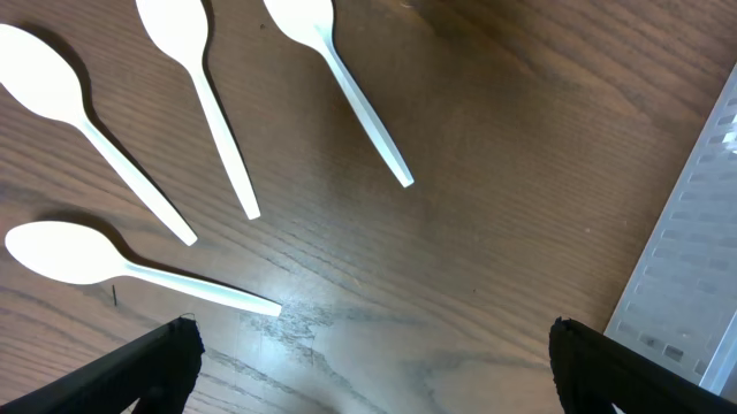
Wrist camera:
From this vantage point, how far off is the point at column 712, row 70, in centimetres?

That's 25.0 cm.

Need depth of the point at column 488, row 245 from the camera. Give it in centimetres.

Somewhere near 25.3 cm.

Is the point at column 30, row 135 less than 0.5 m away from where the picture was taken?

Yes

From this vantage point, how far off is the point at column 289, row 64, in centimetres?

Somewhere near 24.0 cm.

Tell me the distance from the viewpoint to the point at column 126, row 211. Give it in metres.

It's about 0.241 m away.

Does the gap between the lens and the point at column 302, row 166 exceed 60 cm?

No

